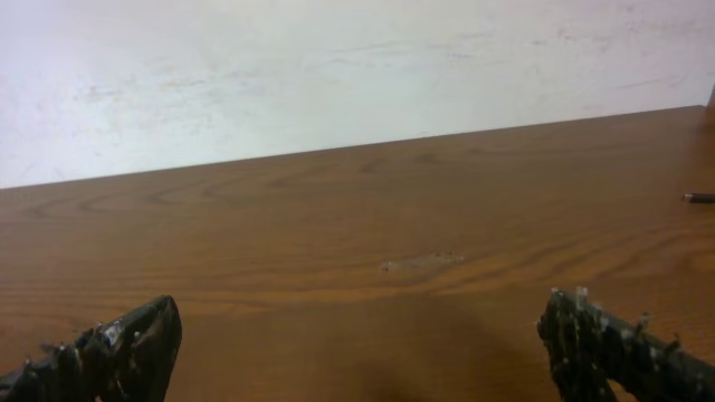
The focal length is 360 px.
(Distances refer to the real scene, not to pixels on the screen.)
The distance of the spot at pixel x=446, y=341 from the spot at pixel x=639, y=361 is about 224 mm.
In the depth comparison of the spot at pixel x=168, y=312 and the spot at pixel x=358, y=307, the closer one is the spot at pixel x=168, y=312.
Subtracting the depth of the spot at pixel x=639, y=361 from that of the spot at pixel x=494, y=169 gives 415 mm.
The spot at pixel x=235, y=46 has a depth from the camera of 536 mm.
